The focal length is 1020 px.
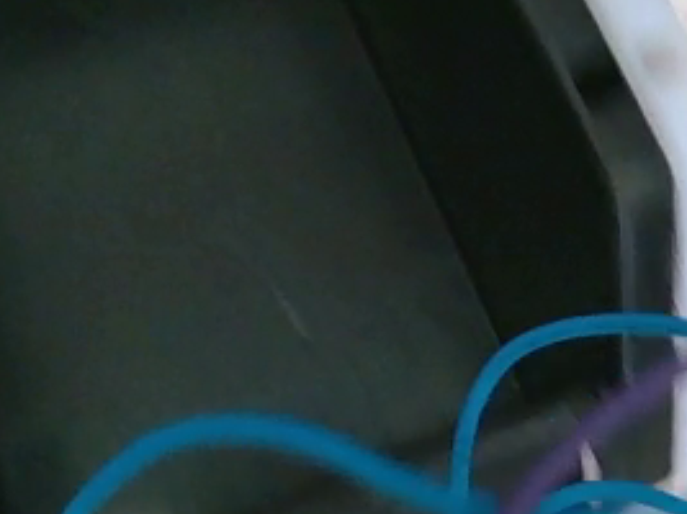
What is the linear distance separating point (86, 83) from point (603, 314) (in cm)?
12.2

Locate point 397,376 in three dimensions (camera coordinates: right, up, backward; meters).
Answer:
(0.011, -0.024, -0.201)

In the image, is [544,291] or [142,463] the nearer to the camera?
[544,291]

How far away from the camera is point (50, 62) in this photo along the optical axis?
0.218 meters

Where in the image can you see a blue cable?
(274, 435)

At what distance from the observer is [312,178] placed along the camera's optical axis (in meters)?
0.213

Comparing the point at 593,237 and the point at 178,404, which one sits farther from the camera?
the point at 178,404

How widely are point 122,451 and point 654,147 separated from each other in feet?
0.378

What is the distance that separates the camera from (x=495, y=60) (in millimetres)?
159

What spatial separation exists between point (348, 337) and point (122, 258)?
4.7 centimetres

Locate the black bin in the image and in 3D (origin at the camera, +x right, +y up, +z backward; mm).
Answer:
(150, 163), at (-39, 19, -212)

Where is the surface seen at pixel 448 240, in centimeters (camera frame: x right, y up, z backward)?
(2.2, 0.3, -21.0)

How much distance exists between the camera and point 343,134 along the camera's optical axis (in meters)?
0.216

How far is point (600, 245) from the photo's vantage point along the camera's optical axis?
0.469 feet

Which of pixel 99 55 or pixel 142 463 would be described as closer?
pixel 142 463

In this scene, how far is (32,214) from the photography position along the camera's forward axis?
0.681 ft

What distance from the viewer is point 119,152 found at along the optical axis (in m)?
0.212

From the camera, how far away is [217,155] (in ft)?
0.700

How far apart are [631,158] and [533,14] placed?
25mm
